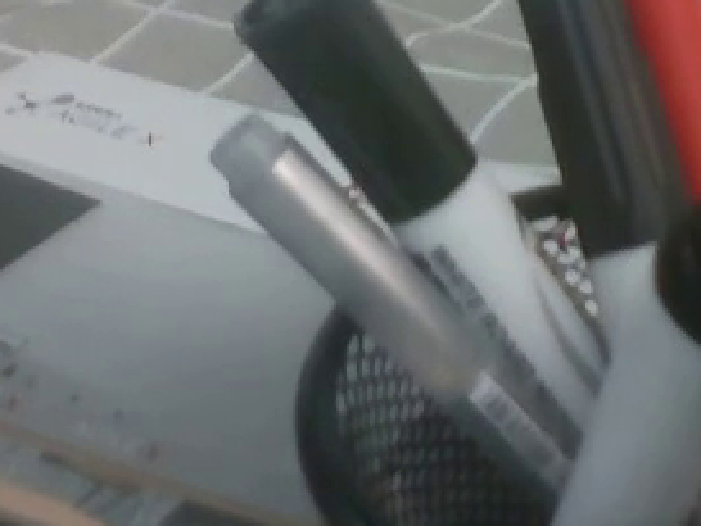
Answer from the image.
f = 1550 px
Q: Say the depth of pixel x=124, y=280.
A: It's 35.7cm away.
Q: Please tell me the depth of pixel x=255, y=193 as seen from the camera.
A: Around 18.0cm.
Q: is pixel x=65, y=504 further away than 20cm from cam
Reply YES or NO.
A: YES
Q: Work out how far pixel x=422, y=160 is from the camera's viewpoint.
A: The depth is 18.6cm.
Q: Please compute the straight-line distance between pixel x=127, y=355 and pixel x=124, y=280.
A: 2.9cm or so.
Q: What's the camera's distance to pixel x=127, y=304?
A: About 34.8cm from the camera.
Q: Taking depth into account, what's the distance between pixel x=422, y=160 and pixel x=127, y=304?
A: Estimated: 17.3cm.
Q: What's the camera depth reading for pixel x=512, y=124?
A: Looks like 44.7cm.
